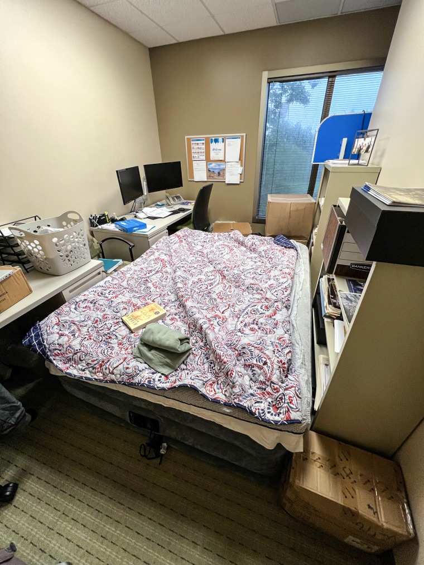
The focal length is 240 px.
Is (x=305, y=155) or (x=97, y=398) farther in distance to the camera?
(x=305, y=155)

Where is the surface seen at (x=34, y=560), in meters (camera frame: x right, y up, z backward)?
(-0.73, -1.14, -0.97)

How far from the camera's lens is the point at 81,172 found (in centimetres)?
239

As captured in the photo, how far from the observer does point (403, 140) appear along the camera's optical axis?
4.42 feet

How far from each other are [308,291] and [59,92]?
2.67 meters

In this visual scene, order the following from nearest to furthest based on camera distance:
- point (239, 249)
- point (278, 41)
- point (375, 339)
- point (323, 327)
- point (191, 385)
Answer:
point (375, 339)
point (191, 385)
point (323, 327)
point (239, 249)
point (278, 41)

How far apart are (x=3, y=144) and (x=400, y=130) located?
2671mm

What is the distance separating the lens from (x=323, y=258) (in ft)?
5.19

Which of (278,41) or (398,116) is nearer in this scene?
(398,116)

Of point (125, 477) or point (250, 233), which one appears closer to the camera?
point (125, 477)

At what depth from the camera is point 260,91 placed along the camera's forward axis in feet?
9.30

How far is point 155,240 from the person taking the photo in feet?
8.24

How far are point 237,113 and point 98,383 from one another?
334 cm

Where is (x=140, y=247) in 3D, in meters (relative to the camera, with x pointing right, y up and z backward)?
(-0.74, 0.37, -2.48)

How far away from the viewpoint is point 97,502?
113cm

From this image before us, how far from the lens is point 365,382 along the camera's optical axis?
88cm

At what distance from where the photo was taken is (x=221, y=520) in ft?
3.53

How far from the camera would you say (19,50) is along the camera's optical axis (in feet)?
5.70

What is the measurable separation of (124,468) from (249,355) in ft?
2.99

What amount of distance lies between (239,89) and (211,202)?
139cm

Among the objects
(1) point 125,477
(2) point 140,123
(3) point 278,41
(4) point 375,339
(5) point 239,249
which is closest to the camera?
(4) point 375,339

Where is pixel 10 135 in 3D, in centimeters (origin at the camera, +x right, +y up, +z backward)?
(-150, 110, -178)

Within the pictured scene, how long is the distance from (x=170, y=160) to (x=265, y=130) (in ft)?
4.67
